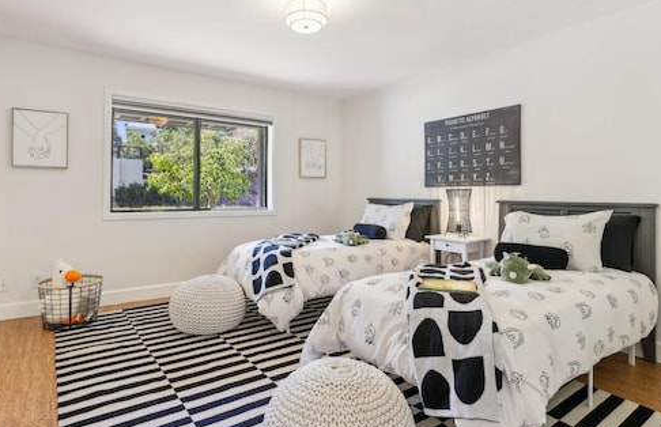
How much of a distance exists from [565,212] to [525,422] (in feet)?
6.60

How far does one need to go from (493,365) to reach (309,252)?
76.6 inches

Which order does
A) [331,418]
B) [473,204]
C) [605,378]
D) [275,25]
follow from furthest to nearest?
[473,204]
[275,25]
[605,378]
[331,418]

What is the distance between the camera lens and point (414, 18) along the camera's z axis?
2.91 metres

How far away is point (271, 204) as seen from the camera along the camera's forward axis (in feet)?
15.5

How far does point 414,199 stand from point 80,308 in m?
3.36

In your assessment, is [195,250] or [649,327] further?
[195,250]

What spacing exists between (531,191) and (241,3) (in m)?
2.71

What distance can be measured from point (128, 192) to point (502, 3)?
144 inches

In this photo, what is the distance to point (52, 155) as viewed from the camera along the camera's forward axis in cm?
334

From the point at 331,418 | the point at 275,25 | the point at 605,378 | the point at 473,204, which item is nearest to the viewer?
the point at 331,418

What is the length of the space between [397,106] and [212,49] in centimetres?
215

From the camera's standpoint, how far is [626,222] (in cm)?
272

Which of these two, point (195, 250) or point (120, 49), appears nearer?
point (120, 49)

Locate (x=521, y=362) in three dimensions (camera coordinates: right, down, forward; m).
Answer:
(0.75, 0.59, 1.61)

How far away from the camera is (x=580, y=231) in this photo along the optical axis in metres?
2.69

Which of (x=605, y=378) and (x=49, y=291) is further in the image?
(x=49, y=291)

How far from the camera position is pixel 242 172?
4671mm

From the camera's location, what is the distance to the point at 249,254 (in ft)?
11.3

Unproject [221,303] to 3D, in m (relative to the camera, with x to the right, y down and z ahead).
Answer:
(-0.83, 0.68, 2.93)

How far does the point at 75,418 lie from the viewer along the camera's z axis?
6.07ft

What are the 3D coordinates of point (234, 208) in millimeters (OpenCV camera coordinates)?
(-1142, -59, 4578)
